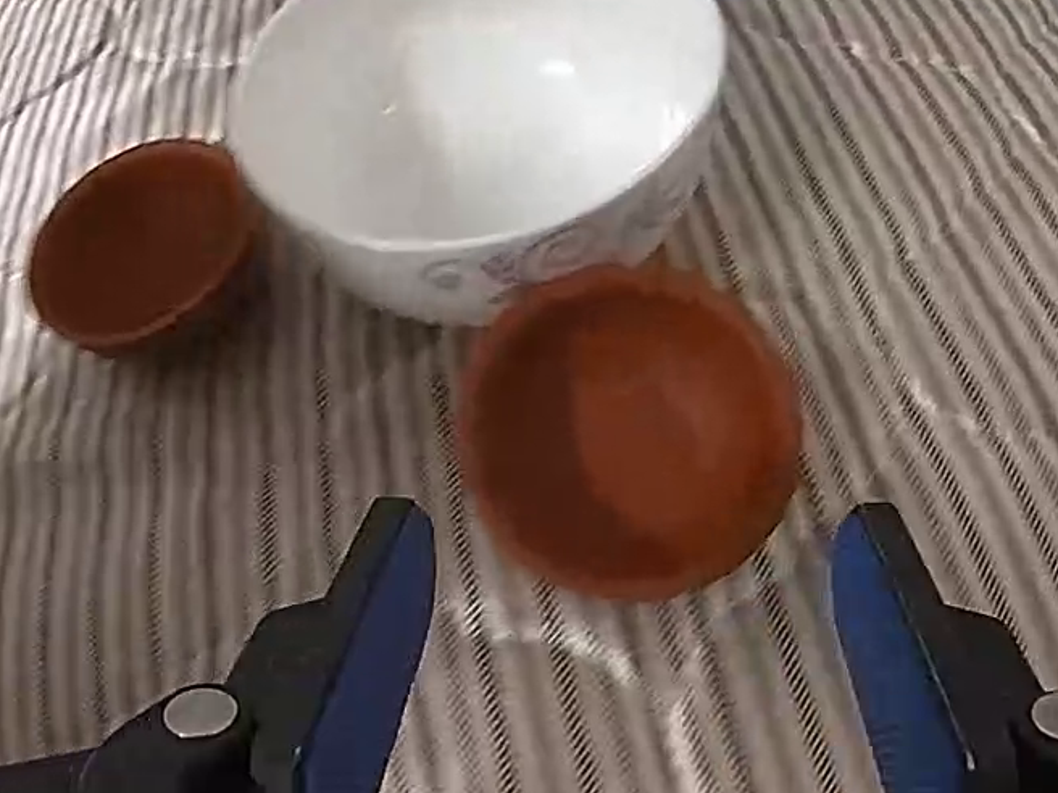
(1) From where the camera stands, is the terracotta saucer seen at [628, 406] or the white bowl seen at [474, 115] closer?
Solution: The terracotta saucer is the nearer one.
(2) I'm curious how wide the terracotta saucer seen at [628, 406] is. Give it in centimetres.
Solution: Around 7.0 cm, I'd say.
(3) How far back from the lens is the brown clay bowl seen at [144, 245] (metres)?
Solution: 0.264 m, roughly.
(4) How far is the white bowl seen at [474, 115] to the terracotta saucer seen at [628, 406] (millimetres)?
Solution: Estimated: 102 mm.
